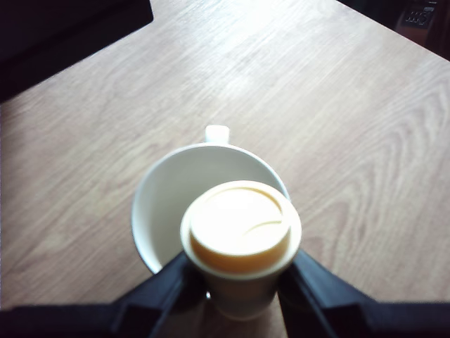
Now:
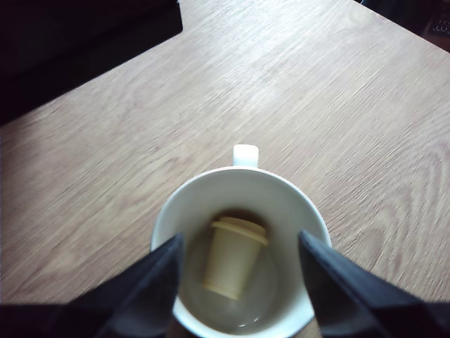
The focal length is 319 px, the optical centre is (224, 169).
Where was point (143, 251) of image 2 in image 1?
[127, 229]
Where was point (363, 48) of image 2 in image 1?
[330, 38]
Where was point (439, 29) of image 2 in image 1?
[411, 20]
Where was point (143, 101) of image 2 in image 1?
[123, 92]
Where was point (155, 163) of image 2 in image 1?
[136, 149]
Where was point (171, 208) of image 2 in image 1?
[150, 183]
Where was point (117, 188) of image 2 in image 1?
[101, 173]
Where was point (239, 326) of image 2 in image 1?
hidden
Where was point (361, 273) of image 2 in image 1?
on the gripper
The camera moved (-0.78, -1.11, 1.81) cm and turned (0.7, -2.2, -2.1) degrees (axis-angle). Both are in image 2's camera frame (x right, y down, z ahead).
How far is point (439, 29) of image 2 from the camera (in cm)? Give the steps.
Match in image 1: (411, 20)
Lens distortion: small
With the camera's turn undone = (411, 20) rotated by (-0.7, 2.2, 2.1) degrees = (432, 28)
Shift in x = 432 - 439 = -7 px, too small to triangulate
Estimated depth: about 87.5 cm
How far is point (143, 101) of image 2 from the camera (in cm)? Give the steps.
Match in image 1: (123, 92)
Lens distortion: small
With the camera's turn undone = (123, 92) rotated by (-0.7, 2.2, 2.1) degrees = (139, 94)
Shift in y = 94 - 101 = -7 px, too small to triangulate
Estimated depth: about 28.3 cm
